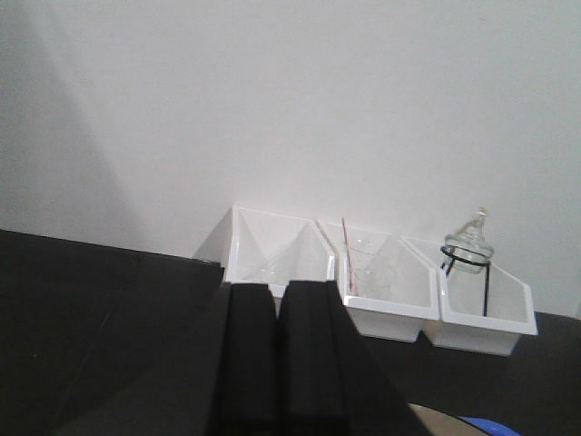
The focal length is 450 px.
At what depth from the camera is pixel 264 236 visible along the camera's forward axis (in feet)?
2.751

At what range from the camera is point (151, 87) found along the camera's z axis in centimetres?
74.9

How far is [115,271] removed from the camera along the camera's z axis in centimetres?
71.9

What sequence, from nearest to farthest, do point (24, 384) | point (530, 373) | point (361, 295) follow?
point (24, 384)
point (530, 373)
point (361, 295)

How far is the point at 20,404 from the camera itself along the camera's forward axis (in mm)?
416

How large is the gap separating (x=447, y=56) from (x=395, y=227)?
0.325 meters

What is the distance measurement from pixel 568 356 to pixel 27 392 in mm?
759

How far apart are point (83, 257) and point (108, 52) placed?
1.103ft

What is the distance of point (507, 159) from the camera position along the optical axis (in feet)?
2.839

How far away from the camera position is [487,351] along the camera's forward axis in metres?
0.689

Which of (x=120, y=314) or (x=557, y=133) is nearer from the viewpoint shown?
(x=120, y=314)

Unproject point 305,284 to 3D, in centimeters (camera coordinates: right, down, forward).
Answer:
(0.6, 2.0, 10.7)

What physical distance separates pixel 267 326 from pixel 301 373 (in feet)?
0.060

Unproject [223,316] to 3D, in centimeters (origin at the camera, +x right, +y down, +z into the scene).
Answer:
(-1.2, 2.6, 9.9)

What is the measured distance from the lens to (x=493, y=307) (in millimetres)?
772

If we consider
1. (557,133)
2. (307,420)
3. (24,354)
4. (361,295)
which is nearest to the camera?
(307,420)

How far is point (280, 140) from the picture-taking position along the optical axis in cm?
80.0

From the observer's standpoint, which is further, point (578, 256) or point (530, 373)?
point (578, 256)

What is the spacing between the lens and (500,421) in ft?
1.749

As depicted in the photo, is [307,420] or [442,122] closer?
[307,420]

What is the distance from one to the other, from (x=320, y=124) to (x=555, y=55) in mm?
449

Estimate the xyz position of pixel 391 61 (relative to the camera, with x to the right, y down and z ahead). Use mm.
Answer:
(198, -242, 789)

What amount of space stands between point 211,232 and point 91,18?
1.315ft
